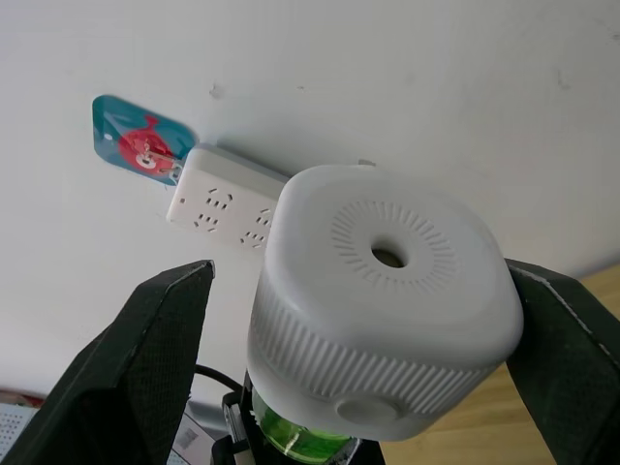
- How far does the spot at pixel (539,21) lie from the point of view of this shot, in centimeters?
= 21.5
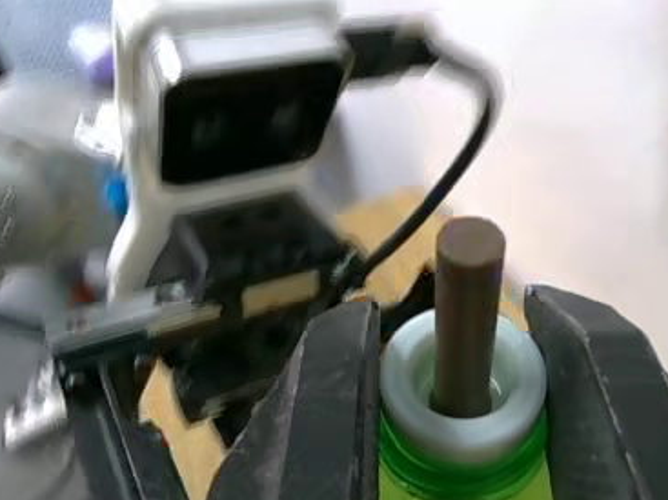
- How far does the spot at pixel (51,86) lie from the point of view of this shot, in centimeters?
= 26.5
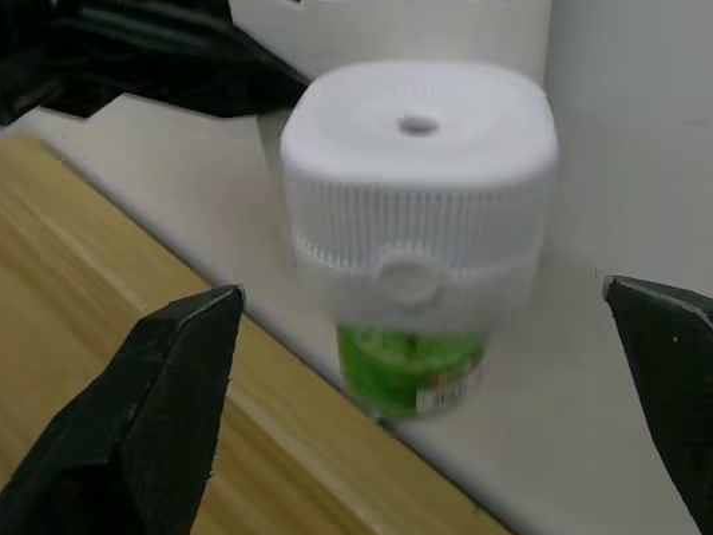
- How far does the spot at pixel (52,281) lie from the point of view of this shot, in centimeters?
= 44.4
